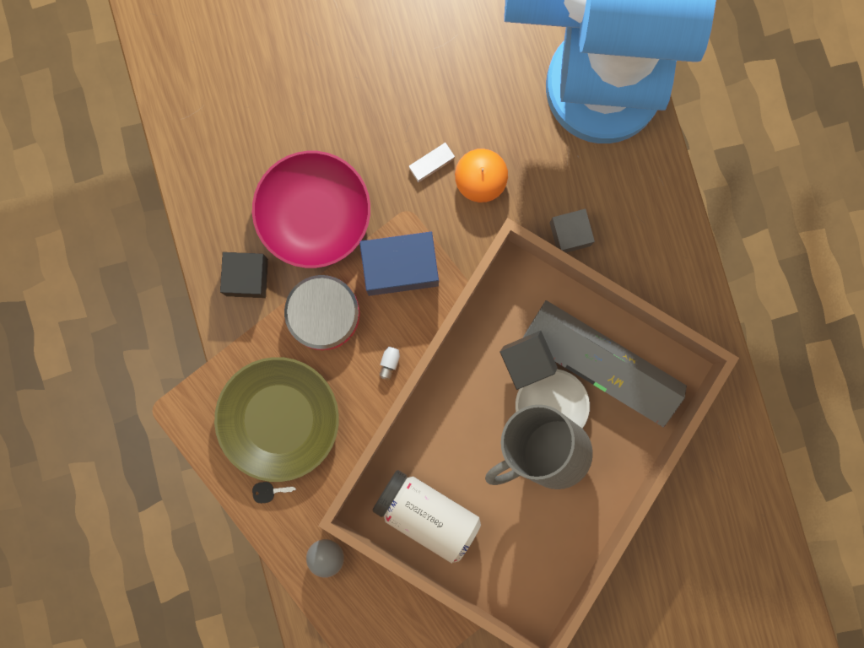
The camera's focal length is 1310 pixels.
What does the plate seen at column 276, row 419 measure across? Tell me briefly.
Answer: 0.5 feet or so.
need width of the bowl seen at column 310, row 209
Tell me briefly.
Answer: 0.4 feet
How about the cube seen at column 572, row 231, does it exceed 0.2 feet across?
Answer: Nope.
